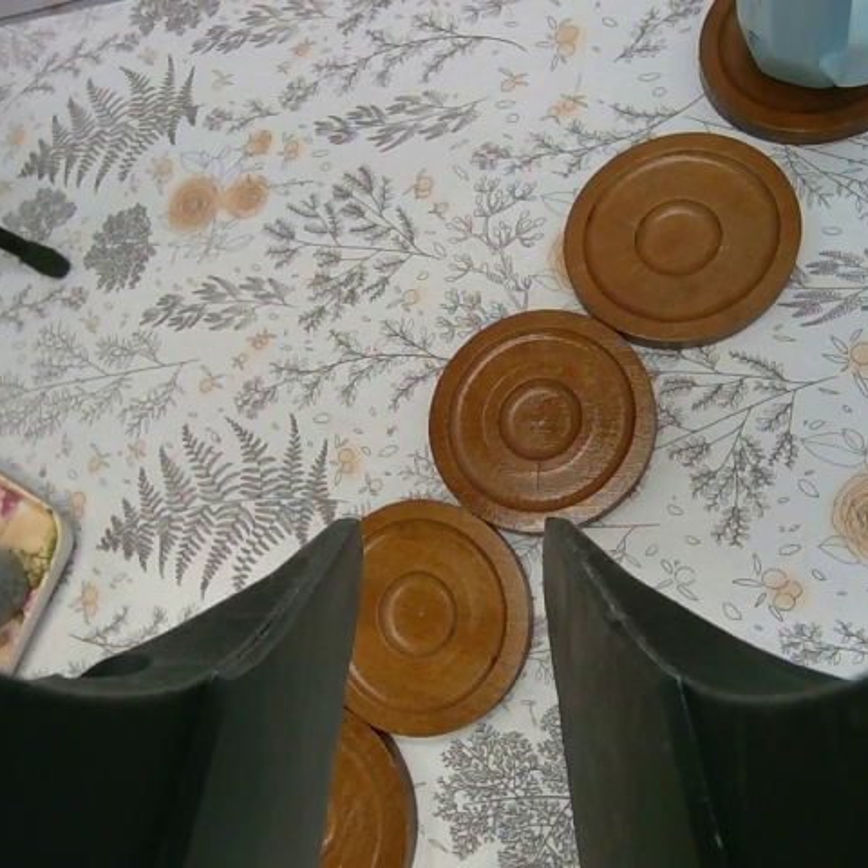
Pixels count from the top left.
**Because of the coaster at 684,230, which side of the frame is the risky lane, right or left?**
right

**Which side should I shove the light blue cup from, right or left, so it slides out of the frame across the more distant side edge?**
right

